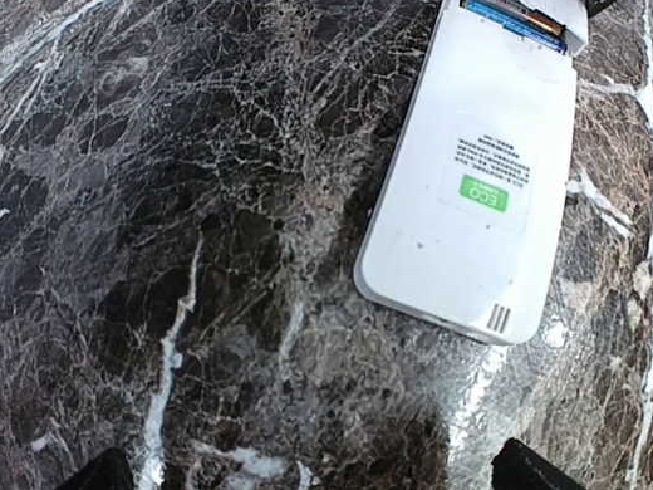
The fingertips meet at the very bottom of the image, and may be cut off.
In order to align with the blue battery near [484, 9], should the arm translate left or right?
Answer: right
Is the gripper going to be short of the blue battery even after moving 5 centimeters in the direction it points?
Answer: yes
